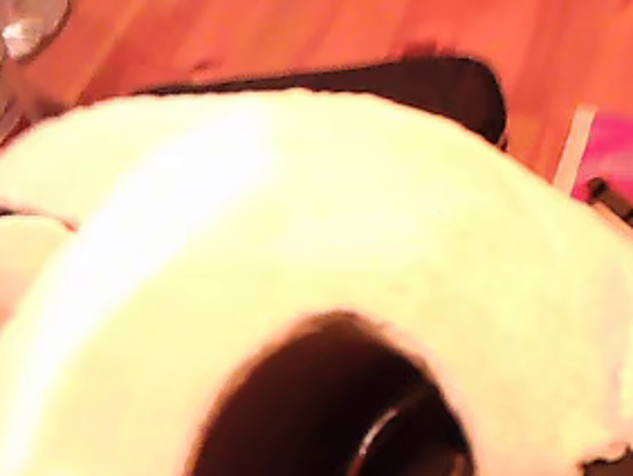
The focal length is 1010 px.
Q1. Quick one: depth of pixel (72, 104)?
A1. Approx. 70.5 cm.

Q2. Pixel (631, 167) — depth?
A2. Approx. 59.5 cm.

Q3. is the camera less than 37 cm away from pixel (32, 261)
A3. No.

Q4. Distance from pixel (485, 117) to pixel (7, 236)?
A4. Approx. 26.2 cm.

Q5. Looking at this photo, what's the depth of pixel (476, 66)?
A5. Approx. 60.7 cm.

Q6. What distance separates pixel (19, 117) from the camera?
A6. Approx. 57.4 cm.

